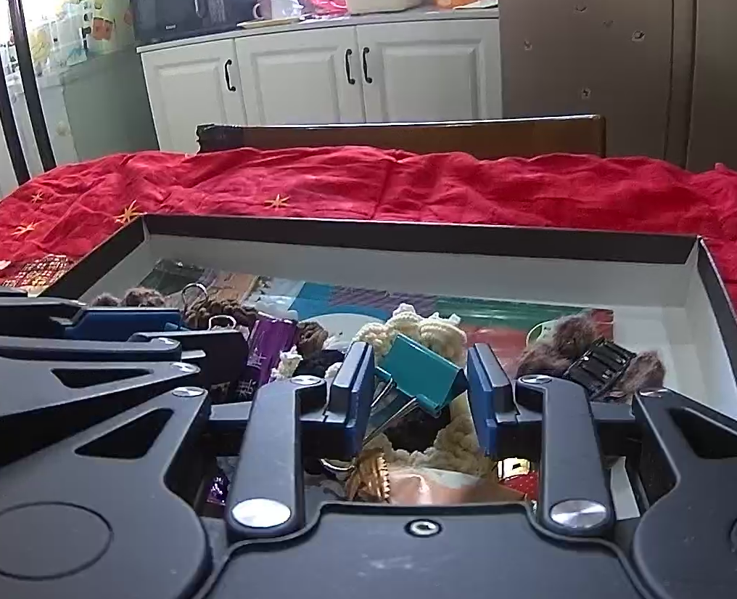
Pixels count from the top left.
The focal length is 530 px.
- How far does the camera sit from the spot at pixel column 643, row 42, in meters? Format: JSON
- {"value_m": 0.962}
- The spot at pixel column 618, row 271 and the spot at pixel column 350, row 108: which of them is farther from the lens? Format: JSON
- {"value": "spot at pixel column 350, row 108"}
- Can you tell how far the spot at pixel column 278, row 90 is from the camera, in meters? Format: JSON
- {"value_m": 1.699}
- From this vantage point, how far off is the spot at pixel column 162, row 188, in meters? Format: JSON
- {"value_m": 0.445}
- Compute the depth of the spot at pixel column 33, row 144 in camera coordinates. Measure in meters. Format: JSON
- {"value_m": 1.560}
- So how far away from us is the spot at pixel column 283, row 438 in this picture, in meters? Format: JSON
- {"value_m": 0.078}
